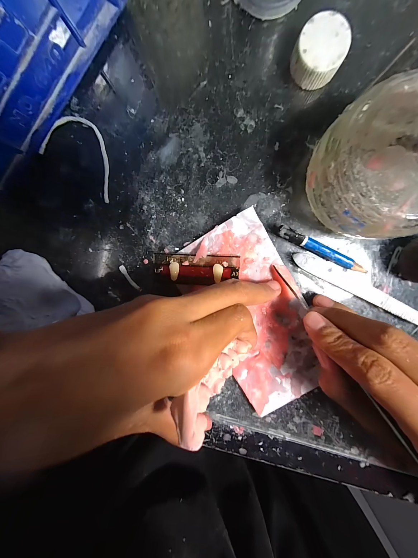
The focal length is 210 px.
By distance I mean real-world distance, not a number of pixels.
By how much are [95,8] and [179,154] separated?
9.0 cm

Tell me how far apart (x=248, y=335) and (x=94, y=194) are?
0.144 meters

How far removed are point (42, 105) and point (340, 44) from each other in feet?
0.595

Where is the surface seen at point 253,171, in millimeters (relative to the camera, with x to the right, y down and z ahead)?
(31, -73, 142)

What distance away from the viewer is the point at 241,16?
5.00 inches

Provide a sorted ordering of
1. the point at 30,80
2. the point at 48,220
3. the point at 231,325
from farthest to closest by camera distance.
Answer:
the point at 48,220
the point at 30,80
the point at 231,325

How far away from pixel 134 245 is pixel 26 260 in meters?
0.068

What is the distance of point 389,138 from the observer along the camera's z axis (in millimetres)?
91

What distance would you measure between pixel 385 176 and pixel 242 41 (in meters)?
0.123

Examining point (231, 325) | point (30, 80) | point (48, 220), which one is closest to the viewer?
point (231, 325)

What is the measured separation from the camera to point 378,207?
0.101m

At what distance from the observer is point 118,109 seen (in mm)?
141

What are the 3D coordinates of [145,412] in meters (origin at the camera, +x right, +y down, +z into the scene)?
(-0.030, 0.063, 0.099)

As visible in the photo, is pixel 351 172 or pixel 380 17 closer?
pixel 351 172

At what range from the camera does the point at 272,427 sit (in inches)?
6.90

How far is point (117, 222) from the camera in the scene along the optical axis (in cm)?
15.2

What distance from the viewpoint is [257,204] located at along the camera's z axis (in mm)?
145

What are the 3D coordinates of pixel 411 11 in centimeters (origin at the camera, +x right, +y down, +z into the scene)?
(12.1, -16.0, 12.4)

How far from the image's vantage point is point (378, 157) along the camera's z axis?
0.094 m

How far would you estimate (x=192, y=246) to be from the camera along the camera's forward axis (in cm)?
14.9

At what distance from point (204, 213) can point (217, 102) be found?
7.0 cm

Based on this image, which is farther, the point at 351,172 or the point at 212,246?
the point at 212,246
